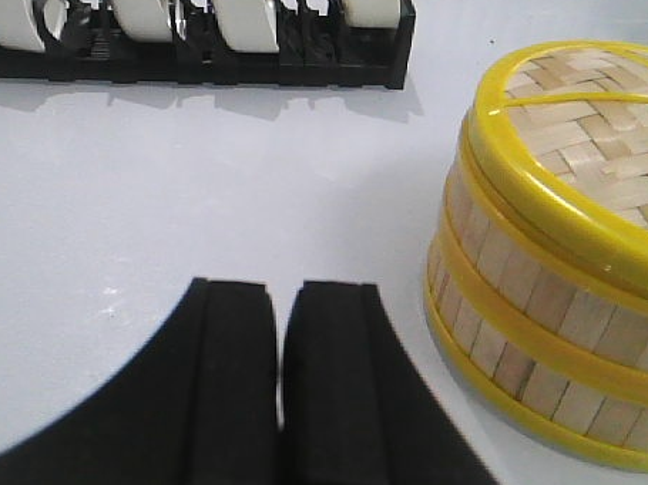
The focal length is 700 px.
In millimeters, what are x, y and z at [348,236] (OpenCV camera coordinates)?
(18, -4, 512)

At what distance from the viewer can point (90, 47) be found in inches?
25.13

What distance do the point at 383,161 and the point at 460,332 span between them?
0.202 meters

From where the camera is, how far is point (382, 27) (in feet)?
2.139

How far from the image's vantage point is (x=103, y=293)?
17.79 inches

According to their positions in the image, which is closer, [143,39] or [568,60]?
[568,60]

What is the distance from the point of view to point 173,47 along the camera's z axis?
0.634 meters

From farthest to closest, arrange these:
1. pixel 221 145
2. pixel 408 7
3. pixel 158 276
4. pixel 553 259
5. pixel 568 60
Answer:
pixel 408 7, pixel 221 145, pixel 158 276, pixel 568 60, pixel 553 259

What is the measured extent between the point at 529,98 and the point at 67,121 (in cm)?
39.0

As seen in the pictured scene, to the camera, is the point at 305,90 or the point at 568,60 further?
the point at 305,90

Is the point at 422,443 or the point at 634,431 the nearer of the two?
the point at 422,443

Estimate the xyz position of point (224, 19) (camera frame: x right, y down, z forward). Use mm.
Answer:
(-88, -197, 598)

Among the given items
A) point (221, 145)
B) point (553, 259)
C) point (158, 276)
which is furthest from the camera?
point (221, 145)

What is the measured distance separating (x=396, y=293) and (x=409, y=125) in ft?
0.671

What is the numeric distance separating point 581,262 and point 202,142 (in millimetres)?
346

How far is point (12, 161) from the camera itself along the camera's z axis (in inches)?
21.25

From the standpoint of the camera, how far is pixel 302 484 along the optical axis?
0.077 metres

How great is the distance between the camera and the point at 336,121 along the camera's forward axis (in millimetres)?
618

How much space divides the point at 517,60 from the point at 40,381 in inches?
13.25

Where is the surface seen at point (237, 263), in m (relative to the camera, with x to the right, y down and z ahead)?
(-0.060, 0.015, 0.482)

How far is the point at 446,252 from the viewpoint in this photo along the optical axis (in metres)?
0.421

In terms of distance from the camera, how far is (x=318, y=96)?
2.121 feet

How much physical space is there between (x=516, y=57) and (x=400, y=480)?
38.9cm
